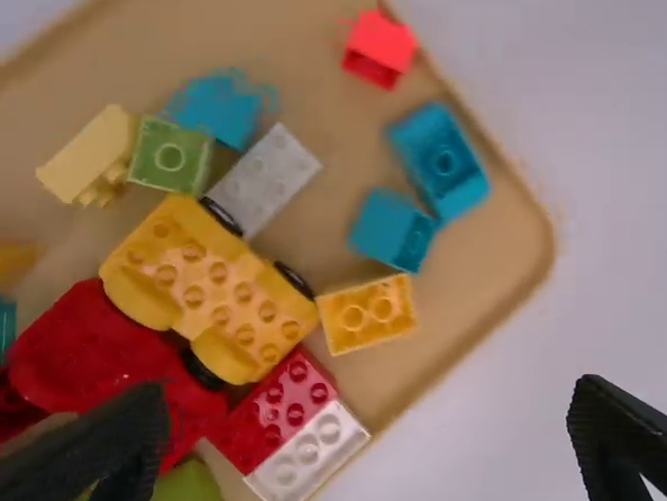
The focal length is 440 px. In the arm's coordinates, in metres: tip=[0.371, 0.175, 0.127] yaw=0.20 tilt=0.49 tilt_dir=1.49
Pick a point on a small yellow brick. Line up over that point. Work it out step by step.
Small yellow brick: at (367, 315)
Spot straight below the gripper: (331, 314)
Error right in the picture ~ 0.019 m
Error up in the picture ~ -0.001 m
Picture right, in the arm's axes = (cos(yaw), sin(yaw)) = (cos(0.20), sin(0.20)) = (0.980, 0.199)
Picture up, in the arm's axes = (-sin(yaw), cos(yaw)) = (-0.199, 0.980)
Move = error right * picture right + error up * picture up = 0.019 * (0.980, 0.199) + (-0.001) * (-0.199, 0.980) = (0.019, 0.003) m
Goal = tip + move = (0.371, 0.175) + (0.019, 0.003) = (0.390, 0.178) m
Length of the move = sqrt(0.019**2 + 0.003**2) = 0.019 m
Lined up already (within 0.02 m)? 0.019 < 0.02, so yes
